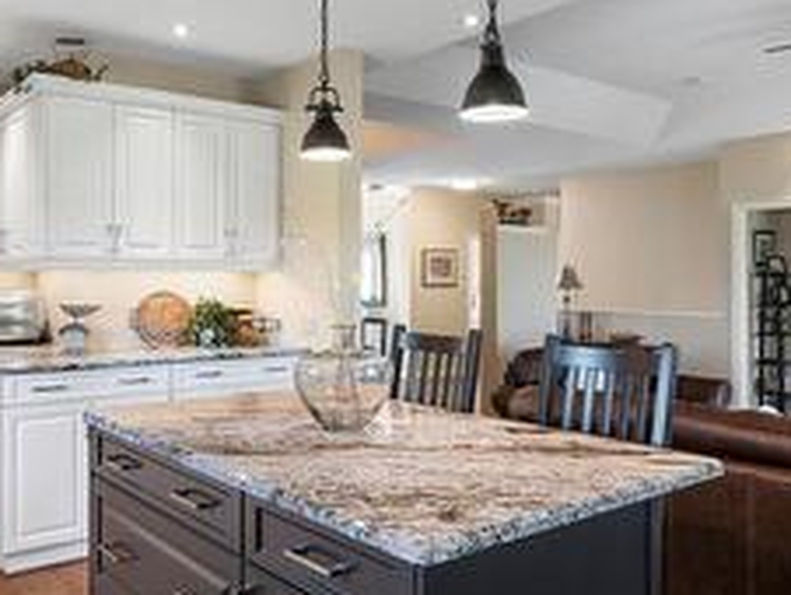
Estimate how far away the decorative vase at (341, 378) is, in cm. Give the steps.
Edges: (304, 352), (368, 428)
Actual span ≈ 25.7 cm
Apparent span = √((368 − 304)² + (428 − 352)²) = 99 px
Focal length ≈ 800 px
Depth = focal length × actual span ÷ apparent span = 800 × 25.7 ÷ 99 = 207.7 cm
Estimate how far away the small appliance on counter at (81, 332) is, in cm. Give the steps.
Edges: (78, 302), (78, 355)
Actual span ≈ 30.0 cm
Apparent span = 355 − 302 = 53 px
Depth = focal length × actual span ÷ apparent span = 800 × 30.0 ÷ 53 = 452.8 cm
